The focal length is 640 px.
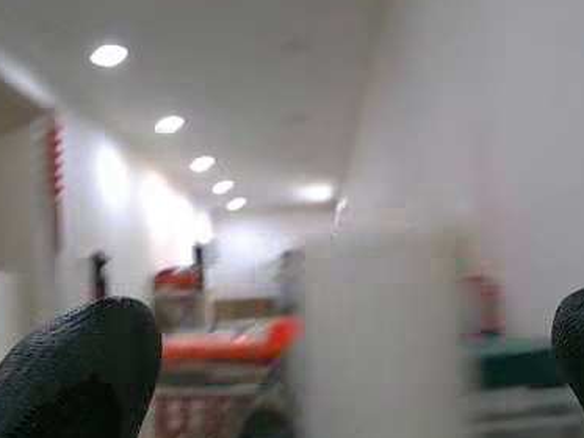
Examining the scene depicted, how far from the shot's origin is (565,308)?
9.7 cm

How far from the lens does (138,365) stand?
8.7cm

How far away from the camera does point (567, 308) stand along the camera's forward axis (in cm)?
9.6

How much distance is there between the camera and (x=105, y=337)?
0.079 metres

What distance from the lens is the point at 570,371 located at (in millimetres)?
95

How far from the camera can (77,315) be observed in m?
0.082

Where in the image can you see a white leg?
[392, 413]

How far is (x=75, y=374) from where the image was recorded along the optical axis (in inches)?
2.84
